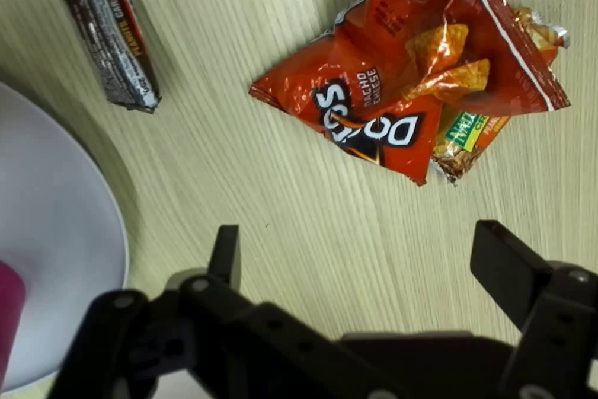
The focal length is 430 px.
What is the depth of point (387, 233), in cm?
35.7
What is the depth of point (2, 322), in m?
0.267
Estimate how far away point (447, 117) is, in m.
0.300
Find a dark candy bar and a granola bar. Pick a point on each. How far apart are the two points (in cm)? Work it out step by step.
Dark candy bar: pixel (111, 42), depth ≈ 22.9 cm
Granola bar: pixel (467, 130), depth ≈ 29.8 cm
Offset across the image ≈ 22.2 cm
Depth offset = 29.8 − 22.9 = 6.9 cm
Total distance = √(offset across the image² + depth offset²) = √(22.2² + 6.9²) = 23.2 cm
